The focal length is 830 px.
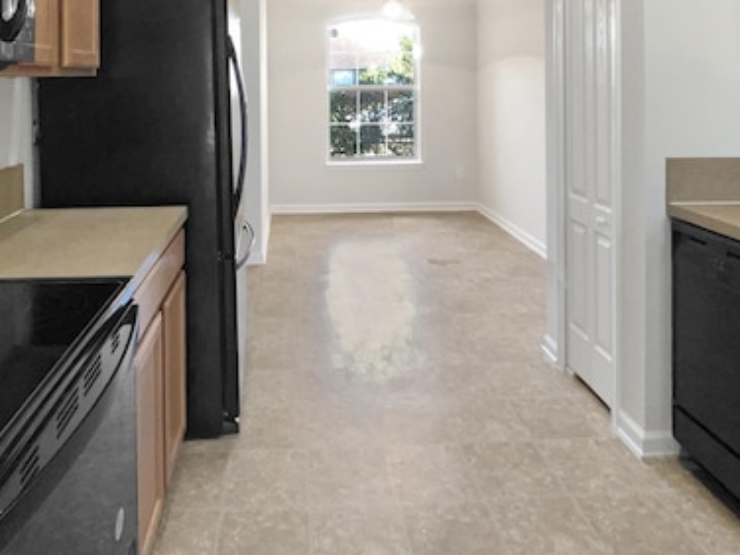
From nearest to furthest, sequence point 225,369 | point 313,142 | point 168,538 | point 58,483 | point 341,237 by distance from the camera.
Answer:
1. point 58,483
2. point 168,538
3. point 225,369
4. point 341,237
5. point 313,142

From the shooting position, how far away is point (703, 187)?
9.46ft

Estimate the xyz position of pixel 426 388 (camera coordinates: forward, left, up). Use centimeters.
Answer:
(383, -26, -50)

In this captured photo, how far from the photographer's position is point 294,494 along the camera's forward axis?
2830 millimetres

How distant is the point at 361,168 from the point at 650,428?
23.3ft

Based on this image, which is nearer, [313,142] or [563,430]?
[563,430]

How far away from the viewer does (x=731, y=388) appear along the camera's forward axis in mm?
2507

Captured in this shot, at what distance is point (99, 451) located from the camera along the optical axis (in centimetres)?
149

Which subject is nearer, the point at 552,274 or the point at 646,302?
the point at 646,302

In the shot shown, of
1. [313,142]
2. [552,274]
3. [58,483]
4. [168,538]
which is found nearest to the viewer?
[58,483]

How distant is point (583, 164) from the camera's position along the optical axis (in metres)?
3.53

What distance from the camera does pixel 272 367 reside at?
4.18 meters

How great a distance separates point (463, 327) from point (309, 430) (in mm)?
1679

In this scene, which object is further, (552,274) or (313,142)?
(313,142)

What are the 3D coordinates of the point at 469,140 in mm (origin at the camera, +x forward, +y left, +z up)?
(9756, -1186, 1635)

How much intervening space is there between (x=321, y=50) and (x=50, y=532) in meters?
8.93

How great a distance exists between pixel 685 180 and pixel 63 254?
6.74 feet

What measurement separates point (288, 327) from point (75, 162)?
6.66 ft

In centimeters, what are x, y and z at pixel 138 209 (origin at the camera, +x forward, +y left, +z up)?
(306, 85, 25)

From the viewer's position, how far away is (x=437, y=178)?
986cm

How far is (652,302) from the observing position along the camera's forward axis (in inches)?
117

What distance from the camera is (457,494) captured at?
2.80 metres

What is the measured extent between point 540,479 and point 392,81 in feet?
24.7
